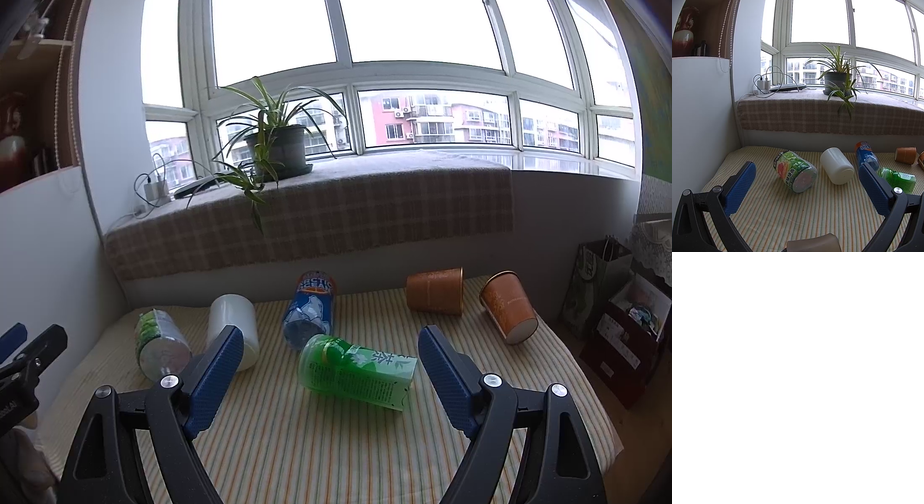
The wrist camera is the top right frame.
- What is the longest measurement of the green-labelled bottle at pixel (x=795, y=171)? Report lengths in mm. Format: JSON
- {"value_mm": 119}
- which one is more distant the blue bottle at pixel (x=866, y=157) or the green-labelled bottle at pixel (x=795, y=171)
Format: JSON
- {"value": "blue bottle"}
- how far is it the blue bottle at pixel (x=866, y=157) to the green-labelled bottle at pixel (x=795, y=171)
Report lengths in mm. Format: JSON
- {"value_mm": 211}
